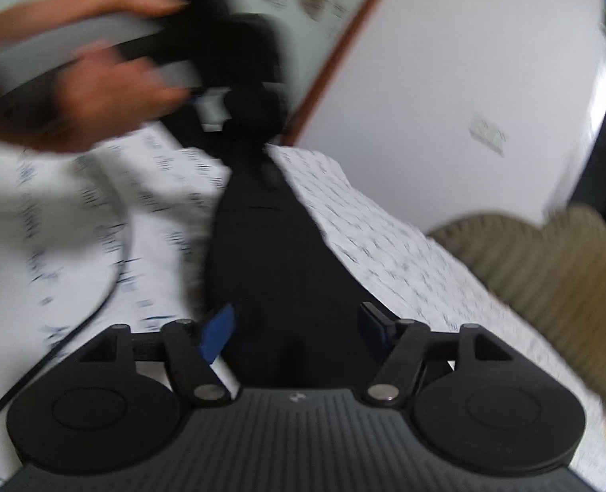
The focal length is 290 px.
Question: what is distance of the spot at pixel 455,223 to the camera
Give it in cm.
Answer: 105.1 cm

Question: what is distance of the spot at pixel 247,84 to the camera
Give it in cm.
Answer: 17.0 cm

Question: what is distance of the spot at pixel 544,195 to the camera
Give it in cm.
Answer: 88.9 cm

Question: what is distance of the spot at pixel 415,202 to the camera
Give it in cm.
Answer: 115.1 cm

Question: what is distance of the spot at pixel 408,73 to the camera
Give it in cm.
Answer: 107.7 cm

